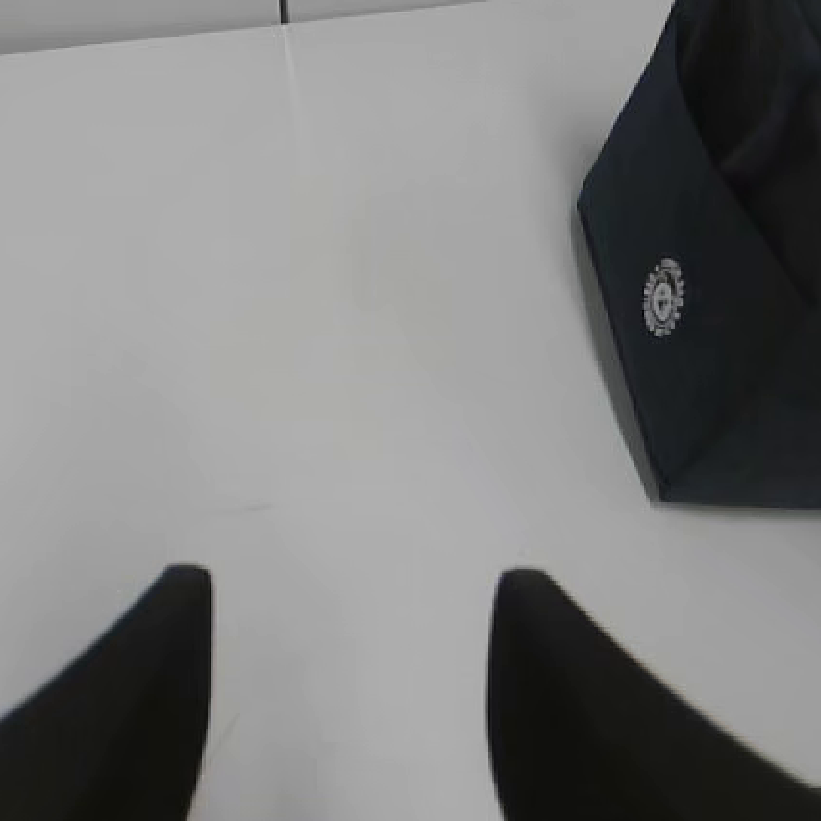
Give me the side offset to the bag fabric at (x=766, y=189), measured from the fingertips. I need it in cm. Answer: 15.9 centimeters right
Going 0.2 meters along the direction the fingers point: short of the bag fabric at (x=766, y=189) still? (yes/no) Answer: yes
